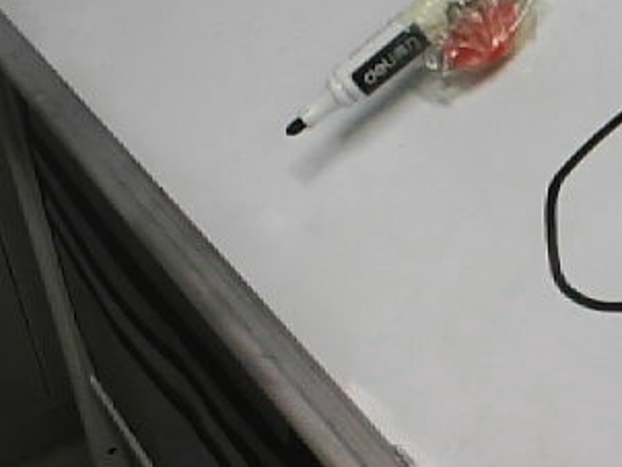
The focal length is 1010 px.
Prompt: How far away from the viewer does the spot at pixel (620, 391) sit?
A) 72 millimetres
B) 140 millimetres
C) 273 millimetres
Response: C) 273 millimetres

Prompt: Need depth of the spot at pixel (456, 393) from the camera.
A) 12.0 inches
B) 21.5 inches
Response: A) 12.0 inches

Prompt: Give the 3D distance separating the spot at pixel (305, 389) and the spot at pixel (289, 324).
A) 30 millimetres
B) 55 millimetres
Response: A) 30 millimetres

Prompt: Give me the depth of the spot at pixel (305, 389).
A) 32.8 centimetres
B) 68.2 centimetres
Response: A) 32.8 centimetres

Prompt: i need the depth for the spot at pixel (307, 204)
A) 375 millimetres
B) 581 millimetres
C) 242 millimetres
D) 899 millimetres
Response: A) 375 millimetres

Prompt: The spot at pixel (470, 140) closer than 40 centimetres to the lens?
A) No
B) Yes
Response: B) Yes

